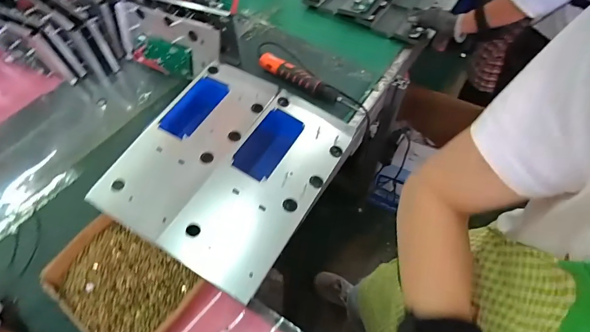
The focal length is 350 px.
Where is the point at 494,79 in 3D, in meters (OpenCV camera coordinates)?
(0.641, -0.277, 1.129)

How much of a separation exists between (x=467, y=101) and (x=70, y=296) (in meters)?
1.253

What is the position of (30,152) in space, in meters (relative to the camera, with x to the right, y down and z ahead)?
(-0.609, -0.031, 0.797)

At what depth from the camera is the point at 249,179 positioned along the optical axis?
627 millimetres

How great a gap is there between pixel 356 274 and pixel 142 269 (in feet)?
3.280

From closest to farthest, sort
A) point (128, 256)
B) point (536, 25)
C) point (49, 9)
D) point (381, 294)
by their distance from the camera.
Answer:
point (128, 256)
point (381, 294)
point (49, 9)
point (536, 25)

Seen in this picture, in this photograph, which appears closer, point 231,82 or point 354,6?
point 231,82

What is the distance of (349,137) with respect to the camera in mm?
689

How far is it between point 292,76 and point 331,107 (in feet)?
0.412

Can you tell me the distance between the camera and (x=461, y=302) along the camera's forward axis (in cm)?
27.5

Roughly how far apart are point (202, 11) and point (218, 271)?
0.611 metres

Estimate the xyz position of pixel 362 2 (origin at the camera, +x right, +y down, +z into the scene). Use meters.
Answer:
(0.197, -0.475, 1.017)

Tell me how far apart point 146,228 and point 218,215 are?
12.3 cm

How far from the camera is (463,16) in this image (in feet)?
2.934

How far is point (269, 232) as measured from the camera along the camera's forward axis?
1.919 feet

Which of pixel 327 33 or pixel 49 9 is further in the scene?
pixel 327 33

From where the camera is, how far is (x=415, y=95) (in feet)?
4.193

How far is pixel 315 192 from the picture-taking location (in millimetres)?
627

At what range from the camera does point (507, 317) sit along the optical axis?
0.302 meters

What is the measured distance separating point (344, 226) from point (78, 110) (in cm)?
105.1

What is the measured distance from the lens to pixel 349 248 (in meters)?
1.466

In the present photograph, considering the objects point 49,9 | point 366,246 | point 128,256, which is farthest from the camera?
point 366,246

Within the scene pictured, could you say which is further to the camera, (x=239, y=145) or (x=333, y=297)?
(x=333, y=297)
